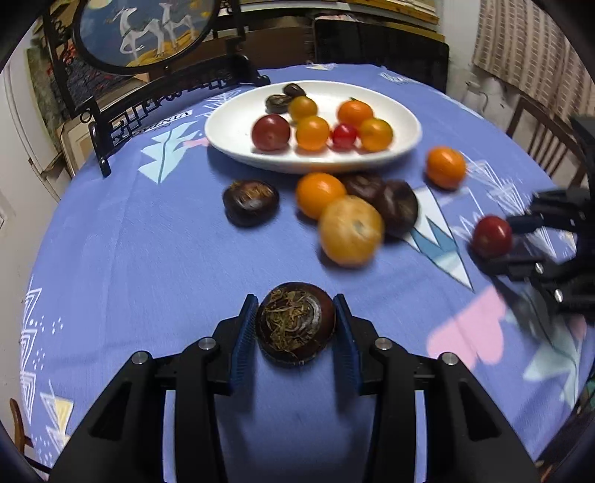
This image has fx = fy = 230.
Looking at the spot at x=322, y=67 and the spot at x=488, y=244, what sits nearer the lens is the spot at x=488, y=244.
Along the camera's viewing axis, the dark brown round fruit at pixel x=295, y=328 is 3.8 in out.
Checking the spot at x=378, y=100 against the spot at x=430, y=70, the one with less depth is the spot at x=378, y=100.
